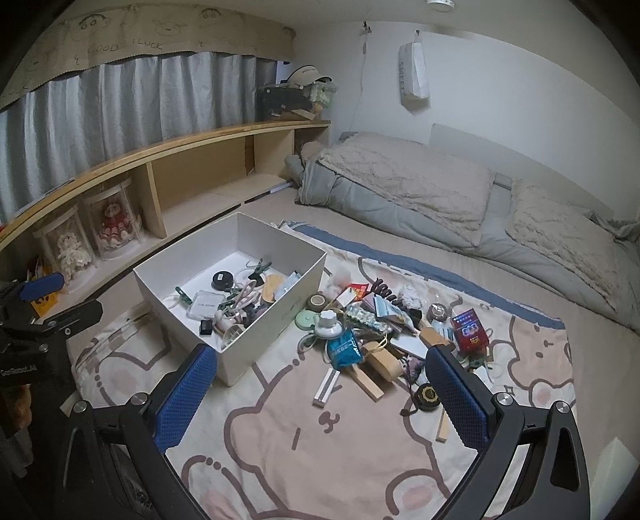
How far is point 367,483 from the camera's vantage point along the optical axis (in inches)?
9.62

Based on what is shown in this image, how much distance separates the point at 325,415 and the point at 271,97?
4.495 ft

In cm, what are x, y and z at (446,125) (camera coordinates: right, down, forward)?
(60.1, -72.4, 92.2)

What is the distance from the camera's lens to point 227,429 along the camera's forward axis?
0.294m

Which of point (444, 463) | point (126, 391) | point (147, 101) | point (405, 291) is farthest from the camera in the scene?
point (147, 101)

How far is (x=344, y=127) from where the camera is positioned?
1.191 meters

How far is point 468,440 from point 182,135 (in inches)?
45.65

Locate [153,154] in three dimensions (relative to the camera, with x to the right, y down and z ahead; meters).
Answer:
(-0.462, -0.330, 0.499)

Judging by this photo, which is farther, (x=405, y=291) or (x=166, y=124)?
(x=166, y=124)

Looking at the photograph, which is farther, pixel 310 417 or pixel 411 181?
pixel 411 181

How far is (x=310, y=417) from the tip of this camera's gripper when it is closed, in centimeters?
27.0

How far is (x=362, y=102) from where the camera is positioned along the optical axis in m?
1.060

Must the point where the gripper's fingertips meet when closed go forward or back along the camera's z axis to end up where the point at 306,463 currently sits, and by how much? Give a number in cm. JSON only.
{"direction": "forward", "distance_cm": 14.0}

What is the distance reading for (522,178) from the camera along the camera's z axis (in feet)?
2.595

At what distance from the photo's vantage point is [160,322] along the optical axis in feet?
1.372

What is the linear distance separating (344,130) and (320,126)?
14.6 cm

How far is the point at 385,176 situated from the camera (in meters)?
0.854

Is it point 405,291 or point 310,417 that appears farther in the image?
point 405,291

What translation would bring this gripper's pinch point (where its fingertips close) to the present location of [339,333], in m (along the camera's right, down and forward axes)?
(0.030, 0.066, 0.296)

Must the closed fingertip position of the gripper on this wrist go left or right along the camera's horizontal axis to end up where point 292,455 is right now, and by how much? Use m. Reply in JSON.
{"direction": "left", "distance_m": 0.042}

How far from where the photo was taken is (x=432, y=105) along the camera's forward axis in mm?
898

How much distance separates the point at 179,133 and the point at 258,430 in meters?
1.074

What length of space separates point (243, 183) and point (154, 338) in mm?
873

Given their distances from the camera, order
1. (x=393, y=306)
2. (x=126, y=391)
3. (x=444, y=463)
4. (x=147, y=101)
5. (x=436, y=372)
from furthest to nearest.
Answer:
(x=147, y=101) > (x=393, y=306) > (x=126, y=391) > (x=444, y=463) > (x=436, y=372)

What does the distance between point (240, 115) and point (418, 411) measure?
1.361 meters

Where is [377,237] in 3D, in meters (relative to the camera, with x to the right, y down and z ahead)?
(0.188, -0.125, 0.819)

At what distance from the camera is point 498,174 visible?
0.863 metres
